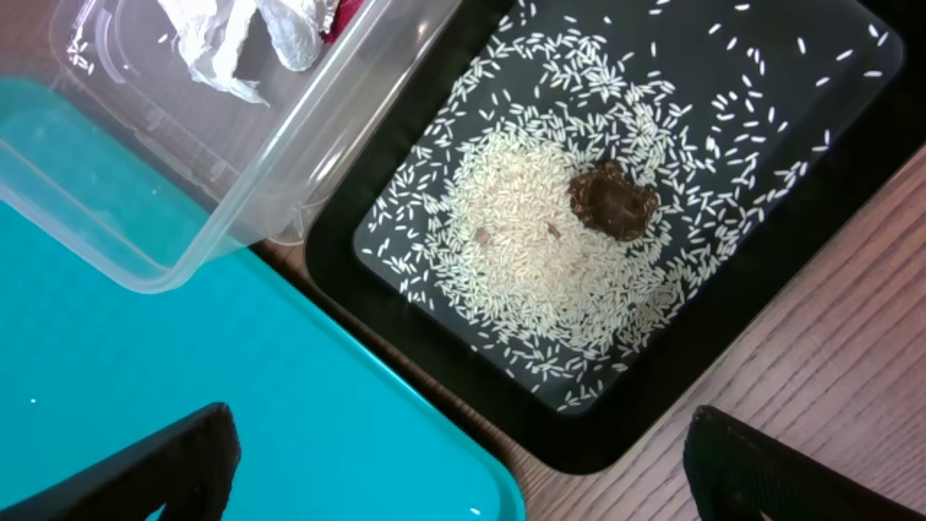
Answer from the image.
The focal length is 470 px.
pointing at the black tray @ (580, 442): required horizontal and vertical move
In meters, please. right 0.067, down 0.129
What lateral offset do the fingertips have to make up to be aligned with the teal tray @ (120, 359)? In meters, please. left 0.217
Would the teal tray @ (120, 359) remain out ahead of the end effector after it moves 0.4 metres forward? (yes/no) no
After a 0.23 metres push forward along its pointing axis, is the end effector still shy of the black tray @ (580, 442)? (yes/no) no
